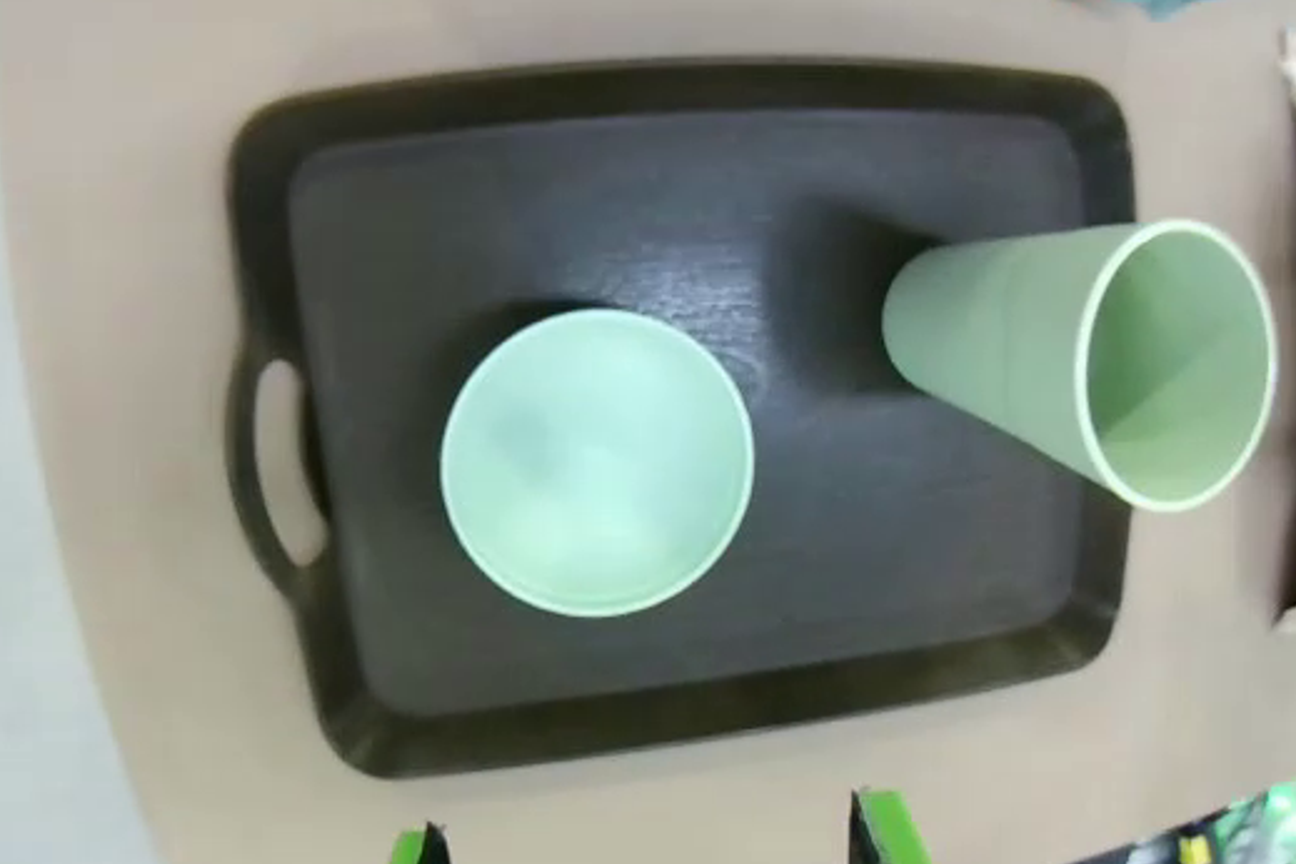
Should a centred tool travel towards or away from the right side of the frame to grab the dark tray at [910, 563]? Return JSON.
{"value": "towards"}
When adding a border on one side to centre the dark tray at [910, 563], which side gets the border, left or right? Return JSON.
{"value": "right"}
